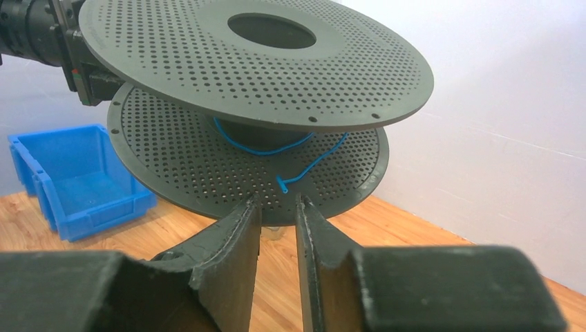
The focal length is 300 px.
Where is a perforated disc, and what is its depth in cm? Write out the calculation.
Position in the image: (173, 151)
Opposite edges: (111, 140), (375, 187)
Span in the image = √((375 − 111)² + (187 − 140)²) = 268 px
True span ≈ 15.5 cm
Depth = focal length × true span ÷ span in the image = 300 × 15.5 ÷ 268 = 17.4 cm
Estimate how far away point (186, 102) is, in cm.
10.3
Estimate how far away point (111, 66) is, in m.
0.112
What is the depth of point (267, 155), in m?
0.178
